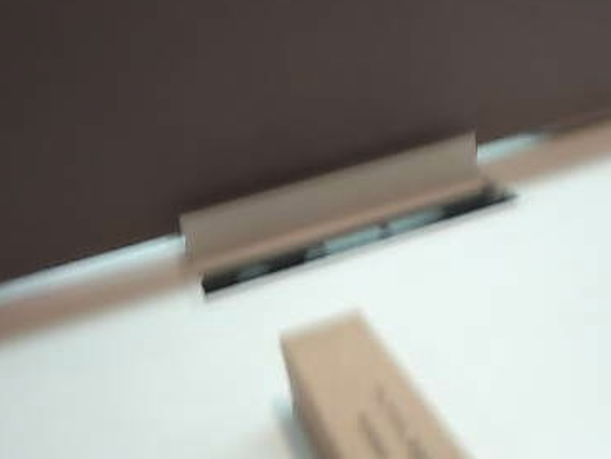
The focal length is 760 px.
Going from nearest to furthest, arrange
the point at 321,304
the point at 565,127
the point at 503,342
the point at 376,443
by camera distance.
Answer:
the point at 376,443
the point at 503,342
the point at 321,304
the point at 565,127

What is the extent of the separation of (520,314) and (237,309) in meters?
0.274

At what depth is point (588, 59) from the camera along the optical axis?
98.6cm

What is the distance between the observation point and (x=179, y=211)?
0.886 meters

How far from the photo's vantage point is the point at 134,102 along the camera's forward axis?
32.34 inches

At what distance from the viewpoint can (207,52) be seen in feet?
2.697

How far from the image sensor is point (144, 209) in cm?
87.3

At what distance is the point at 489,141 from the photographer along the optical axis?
3.234 ft

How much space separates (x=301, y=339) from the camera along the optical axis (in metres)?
0.559

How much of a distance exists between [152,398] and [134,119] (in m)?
0.326

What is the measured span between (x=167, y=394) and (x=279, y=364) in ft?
0.320

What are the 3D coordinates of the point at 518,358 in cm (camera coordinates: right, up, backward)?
(17.3, -10.4, -60.5)

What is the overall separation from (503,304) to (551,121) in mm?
415

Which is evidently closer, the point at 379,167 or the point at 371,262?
the point at 371,262

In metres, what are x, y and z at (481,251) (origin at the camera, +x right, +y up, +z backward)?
(0.182, -0.022, -0.778)

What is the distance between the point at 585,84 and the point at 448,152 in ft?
0.759

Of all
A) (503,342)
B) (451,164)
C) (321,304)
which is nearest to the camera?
(503,342)

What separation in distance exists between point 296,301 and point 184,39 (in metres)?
0.300

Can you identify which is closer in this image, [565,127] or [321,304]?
[321,304]

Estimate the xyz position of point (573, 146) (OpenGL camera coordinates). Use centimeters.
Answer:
(35.5, 11.0, -99.9)

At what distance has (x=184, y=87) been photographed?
2.724 feet

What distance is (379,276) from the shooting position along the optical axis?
2.530 ft
